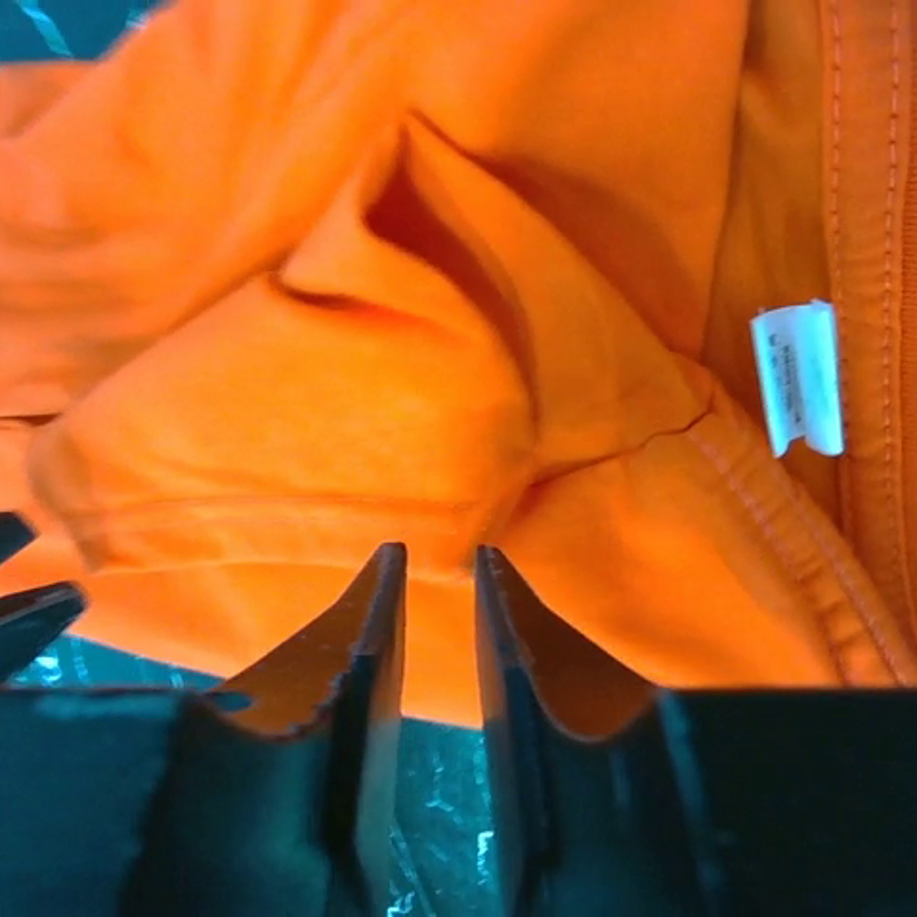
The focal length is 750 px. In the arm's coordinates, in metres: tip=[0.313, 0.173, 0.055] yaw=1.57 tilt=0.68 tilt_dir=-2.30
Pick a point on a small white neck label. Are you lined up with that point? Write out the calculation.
Small white neck label: pixel (797, 335)
Going straight down, the gripper lands at: (501, 507)
Offset right in the picture ≈ 0.054 m
Offset up in the picture ≈ 0.046 m
Picture right, in the arm's axes = (cos(yaw), sin(yaw)) = (cos(1.57), sin(1.57)) = (0.001, 1.000)
Picture up, in the arm's axes = (-sin(yaw), cos(yaw)) = (-1.000, 0.001)
Move = offset right × picture right + offset up × picture up = 0.054 × (0.001, 1.000) + 0.046 × (-1.000, 0.001) = (-0.046, 0.054) m
New position = tip + move = (0.313, 0.173) + (-0.046, 0.054) = (0.267, 0.227) m
Distance to move = √((-0.046)² + 0.054²) = 0.071 m
Lined up (within 0.02 m)? 0.071 ≥ 0.02, so no
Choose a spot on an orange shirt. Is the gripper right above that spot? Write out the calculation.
Orange shirt: pixel (255, 297)
Going straight down, the gripper lands at: (501, 507)
Offset right in the picture ≈ -0.059 m
Offset up in the picture ≈ 0.043 m
Picture right, in the arm's axes = (cos(yaw), sin(yaw)) = (cos(1.57), sin(1.57)) = (0.001, 1.000)
Picture up, in the arm's axes = (-sin(yaw), cos(yaw)) = (-1.000, 0.001)
Move = offset right × picture right + offset up × picture up = -0.059 × (0.001, 1.000) + 0.043 × (-1.000, 0.001) = (-0.043, -0.059) m
New position = tip + move = (0.313, 0.173) + (-0.043, -0.059) = (0.270, 0.114) m
Distance to move = √((-0.043)² + (-0.059)²) = 0.073 m
Lined up (within 0.02 m)? 0.073 ≥ 0.02, so no
